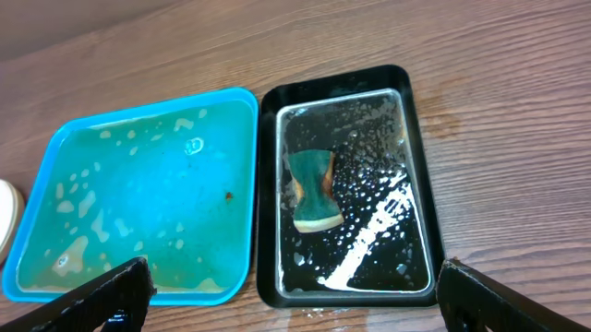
What depth would a depth sensor at the camera report for the black tray at column 329, row 93? Answer: It's roughly 40.3 cm from the lens.
For alignment with the black tray at column 329, row 93, what lateral step should the arm take? Answer: That's 4.6 cm to the right.
